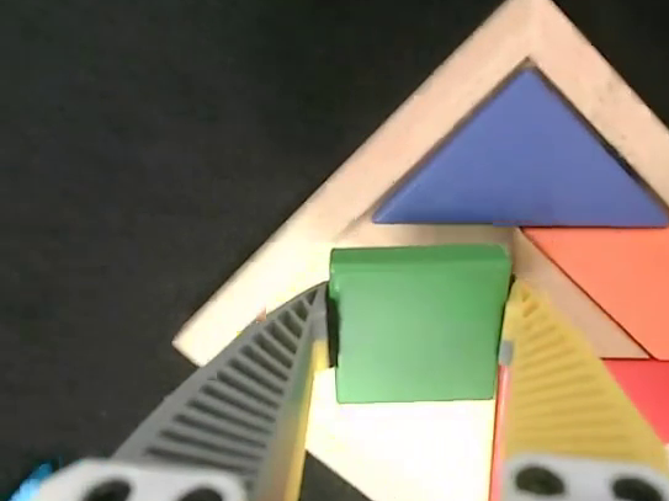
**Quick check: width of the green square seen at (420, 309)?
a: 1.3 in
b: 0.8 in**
a

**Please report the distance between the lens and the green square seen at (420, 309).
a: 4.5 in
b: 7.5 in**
a

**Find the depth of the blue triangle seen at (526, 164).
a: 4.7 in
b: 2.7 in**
a

